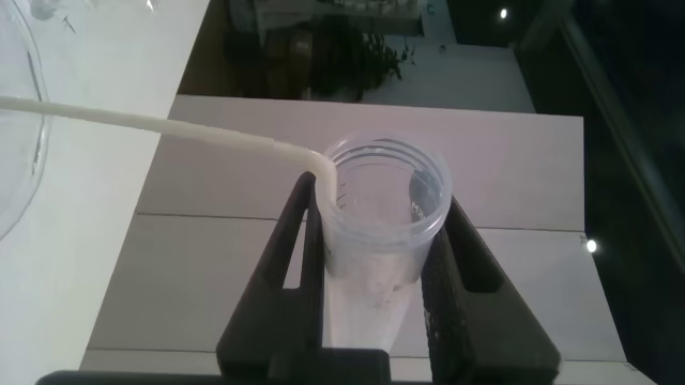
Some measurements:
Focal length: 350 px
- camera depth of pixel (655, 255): 2.80 m
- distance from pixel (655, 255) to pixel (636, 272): 0.20 m
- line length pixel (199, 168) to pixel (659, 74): 3.67 m
